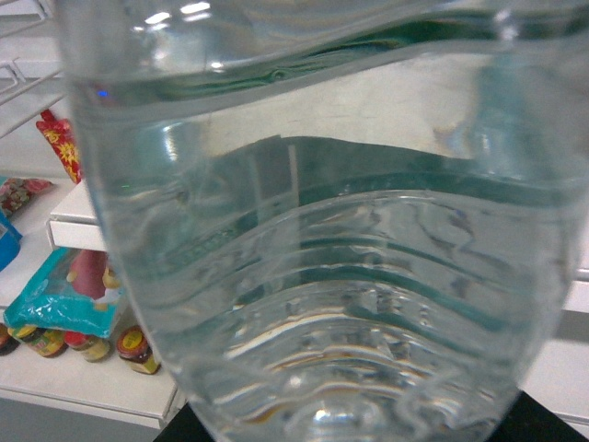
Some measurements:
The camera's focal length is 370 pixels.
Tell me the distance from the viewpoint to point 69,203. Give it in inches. about 14.9 inches
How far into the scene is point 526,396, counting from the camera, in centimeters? about 7.6 centimeters
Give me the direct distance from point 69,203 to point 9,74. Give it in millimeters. about 443 millimeters
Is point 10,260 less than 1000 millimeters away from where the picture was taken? yes
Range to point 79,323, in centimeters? about 55.5 centimeters
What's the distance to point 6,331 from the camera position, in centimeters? about 85.2 centimeters
